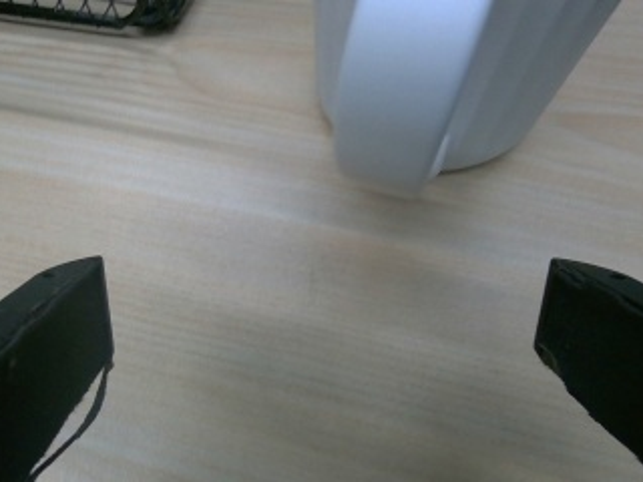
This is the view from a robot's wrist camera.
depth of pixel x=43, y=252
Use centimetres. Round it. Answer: 15 cm
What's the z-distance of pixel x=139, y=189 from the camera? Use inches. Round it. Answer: 6 in
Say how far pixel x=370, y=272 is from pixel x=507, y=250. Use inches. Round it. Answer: 2 in
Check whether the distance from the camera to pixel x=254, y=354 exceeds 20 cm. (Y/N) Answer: N
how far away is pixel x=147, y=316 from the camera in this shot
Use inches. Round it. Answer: 5 in
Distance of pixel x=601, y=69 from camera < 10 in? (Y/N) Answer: Y
